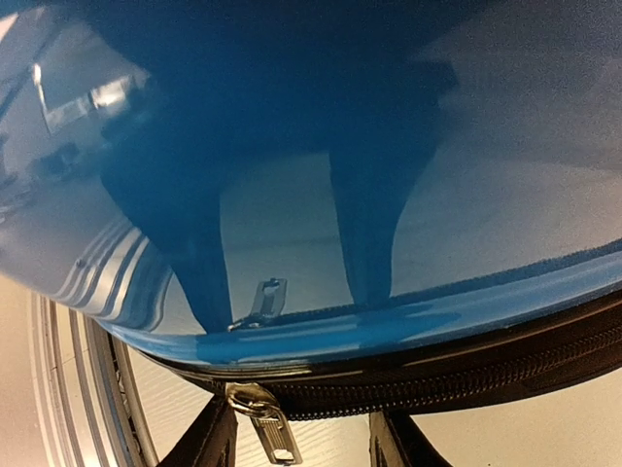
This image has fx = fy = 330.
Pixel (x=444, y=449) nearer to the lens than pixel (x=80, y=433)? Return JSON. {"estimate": true}
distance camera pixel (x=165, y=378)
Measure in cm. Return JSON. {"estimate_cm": 21.5}
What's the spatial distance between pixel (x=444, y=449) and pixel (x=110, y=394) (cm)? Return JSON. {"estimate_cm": 24.6}
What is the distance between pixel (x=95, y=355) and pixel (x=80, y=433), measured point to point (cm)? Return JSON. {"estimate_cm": 7.0}
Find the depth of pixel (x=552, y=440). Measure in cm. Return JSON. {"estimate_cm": 13.6}
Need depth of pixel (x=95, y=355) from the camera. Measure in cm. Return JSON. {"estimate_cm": 23.1}
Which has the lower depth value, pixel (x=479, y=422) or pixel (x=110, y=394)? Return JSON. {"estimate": "pixel (x=479, y=422)"}
